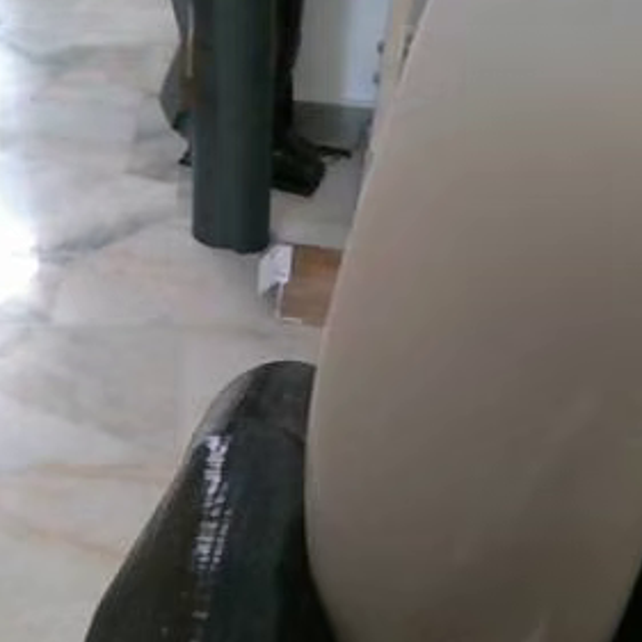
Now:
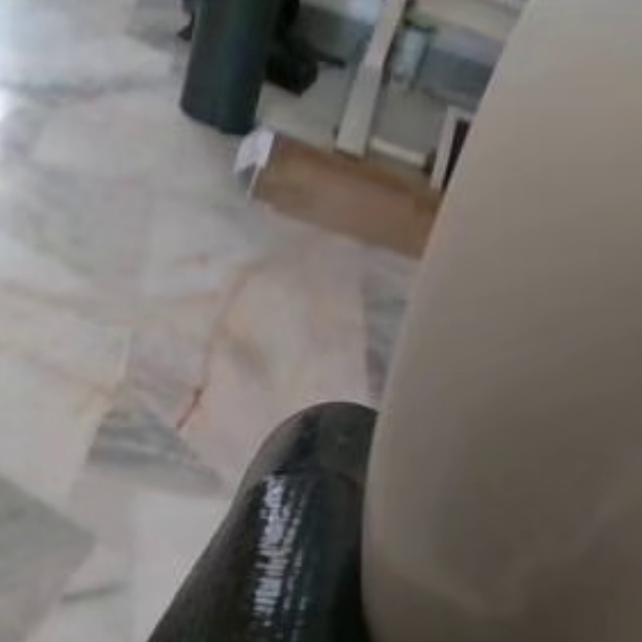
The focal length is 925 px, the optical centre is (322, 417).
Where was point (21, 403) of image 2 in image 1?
[78, 595]
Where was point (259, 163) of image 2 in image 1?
[281, 279]
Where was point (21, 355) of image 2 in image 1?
[71, 541]
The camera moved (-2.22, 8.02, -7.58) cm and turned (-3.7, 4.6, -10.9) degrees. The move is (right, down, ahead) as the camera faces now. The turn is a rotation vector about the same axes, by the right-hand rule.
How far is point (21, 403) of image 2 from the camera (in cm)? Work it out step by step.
Match in image 1: (78, 595)
Lens distortion: small
With the camera's turn undone = (78, 595) rotated by (3.7, -4.6, 10.9) degrees = (-25, 481)
Disparity in y = 481 - 403 = 78 px
Pixels from centre = 481 - 417 = 64 px
Depth = (focal length · move down - pixels from centre · move ahead) / disparity = (925 · 8.02 - 64 · (-7.58)) / 78 = (7418.5 - (-485.12)) / 78 = 7903.62 / 78 = 101.3 cm
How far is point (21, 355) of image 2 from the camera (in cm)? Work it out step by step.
Match in image 1: (71, 541)
Lens distortion: small
With the camera's turn undone = (71, 541) rotated by (3.7, -4.6, 10.9) degrees = (-23, 426)
Disparity in y = 426 - 355 = 71 px
Pixels from centre = 426 - 417 = 9 px
Depth = (focal length · move down - pixels from centre · move ahead) / disparity = (925 · 8.02 - 9 · (-7.58)) / 71 = (7418.5 - (-68.22)) / 71 = 7486.72 / 71 = 105.4 cm
